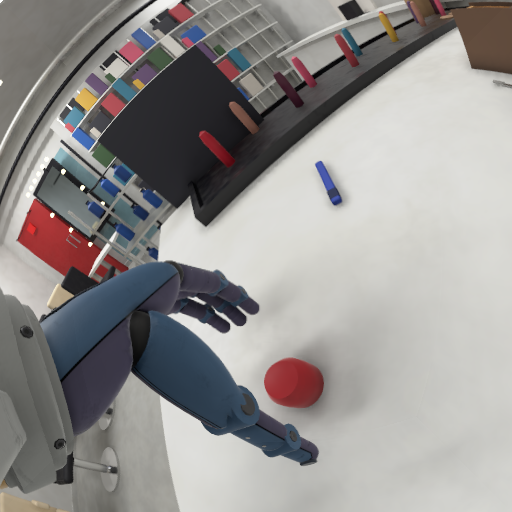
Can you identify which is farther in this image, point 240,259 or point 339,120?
point 339,120

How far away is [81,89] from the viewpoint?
7.317ft

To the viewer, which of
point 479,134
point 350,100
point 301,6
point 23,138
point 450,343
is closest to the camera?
point 450,343

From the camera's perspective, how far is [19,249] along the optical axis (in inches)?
121.47

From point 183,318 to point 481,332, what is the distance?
0.397m

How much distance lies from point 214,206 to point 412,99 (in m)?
0.477

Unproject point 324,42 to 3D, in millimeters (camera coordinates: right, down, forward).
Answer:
(741, -2308, 1755)

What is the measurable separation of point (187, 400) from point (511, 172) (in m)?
0.344

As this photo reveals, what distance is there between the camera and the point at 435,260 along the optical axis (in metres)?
0.172

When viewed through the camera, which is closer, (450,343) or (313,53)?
(450,343)

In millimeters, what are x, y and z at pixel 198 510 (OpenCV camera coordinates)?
(-64, 285, 149)

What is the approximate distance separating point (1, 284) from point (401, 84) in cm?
539.8

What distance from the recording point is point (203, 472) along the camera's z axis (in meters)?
0.183

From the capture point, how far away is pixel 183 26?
2128 millimetres

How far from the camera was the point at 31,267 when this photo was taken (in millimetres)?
3352

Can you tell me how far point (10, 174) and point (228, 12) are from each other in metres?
4.269

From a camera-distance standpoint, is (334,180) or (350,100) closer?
(334,180)

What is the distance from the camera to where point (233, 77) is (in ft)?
8.889

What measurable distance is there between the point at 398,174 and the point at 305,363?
0.250 m

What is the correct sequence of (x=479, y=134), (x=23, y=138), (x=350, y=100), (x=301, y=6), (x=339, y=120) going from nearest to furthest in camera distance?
(x=479, y=134), (x=339, y=120), (x=350, y=100), (x=301, y=6), (x=23, y=138)

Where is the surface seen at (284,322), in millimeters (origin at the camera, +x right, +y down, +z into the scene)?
(31, 72, 248)

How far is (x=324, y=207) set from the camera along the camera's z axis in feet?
1.023

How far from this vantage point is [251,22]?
2456 millimetres
